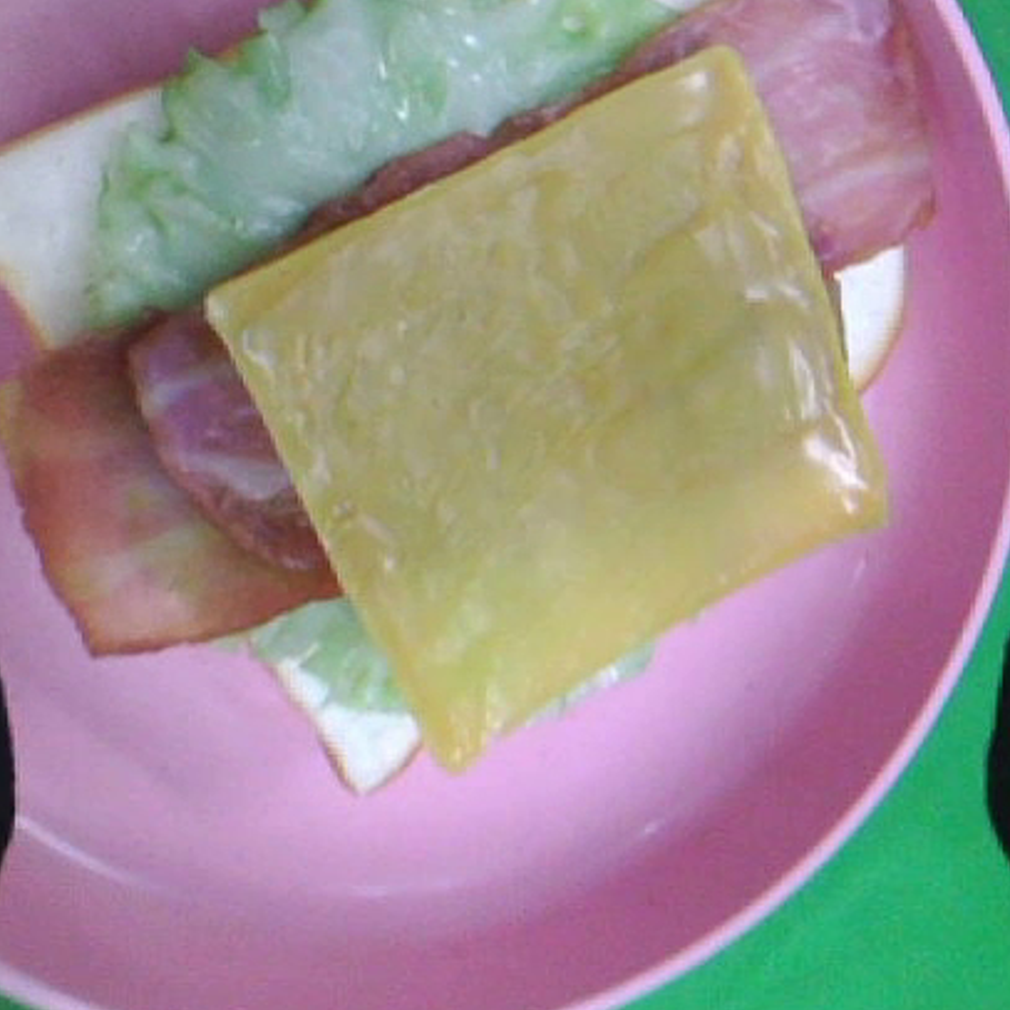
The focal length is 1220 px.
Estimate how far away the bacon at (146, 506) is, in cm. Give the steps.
Actual span ≈ 4.5 cm
Edge pixels: (52, 353), (225, 635)
Apparent span = √((225 − 52)² + (635 − 353)²) = 331 px
Depth = focal length × actual span / apparent span = 1220 × 4.5 / 331 = 16.6 cm
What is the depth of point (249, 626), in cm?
17.1
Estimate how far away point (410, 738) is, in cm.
19.1
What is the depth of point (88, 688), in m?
0.196
